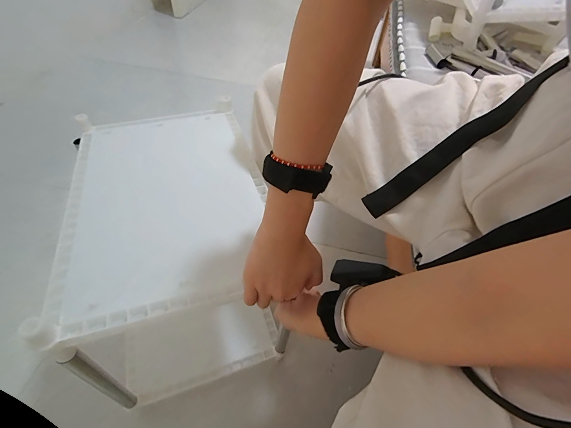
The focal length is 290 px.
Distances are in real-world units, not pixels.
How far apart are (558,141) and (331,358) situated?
0.565 m

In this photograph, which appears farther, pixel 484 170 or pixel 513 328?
pixel 484 170

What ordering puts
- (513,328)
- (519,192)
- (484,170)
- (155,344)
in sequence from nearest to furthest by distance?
(513,328) < (519,192) < (484,170) < (155,344)

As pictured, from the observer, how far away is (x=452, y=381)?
204mm

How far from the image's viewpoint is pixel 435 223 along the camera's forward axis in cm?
30.6

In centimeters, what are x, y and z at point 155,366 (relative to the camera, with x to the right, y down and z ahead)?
(-23.9, 28.0, 53.9)

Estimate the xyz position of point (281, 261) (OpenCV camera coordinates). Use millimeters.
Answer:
(-4, 51, 315)

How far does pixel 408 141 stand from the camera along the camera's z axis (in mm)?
354

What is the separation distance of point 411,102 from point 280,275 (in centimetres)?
26.2

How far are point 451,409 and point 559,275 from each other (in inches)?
4.20

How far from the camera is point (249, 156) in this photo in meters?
0.525

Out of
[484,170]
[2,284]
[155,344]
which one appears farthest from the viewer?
[2,284]

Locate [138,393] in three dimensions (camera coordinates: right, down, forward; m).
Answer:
(-0.260, 0.318, 0.520)

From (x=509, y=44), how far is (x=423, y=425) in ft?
2.918

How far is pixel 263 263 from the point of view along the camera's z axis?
31.5 centimetres

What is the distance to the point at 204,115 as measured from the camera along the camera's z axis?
61.7cm

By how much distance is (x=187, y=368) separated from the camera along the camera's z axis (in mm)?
558

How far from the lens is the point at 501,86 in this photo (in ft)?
1.063

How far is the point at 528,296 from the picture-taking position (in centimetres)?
16.0

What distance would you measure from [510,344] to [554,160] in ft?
0.468

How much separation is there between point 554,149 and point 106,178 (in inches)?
22.20

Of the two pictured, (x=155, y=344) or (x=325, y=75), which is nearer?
(x=325, y=75)

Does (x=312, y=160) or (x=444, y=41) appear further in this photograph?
(x=444, y=41)
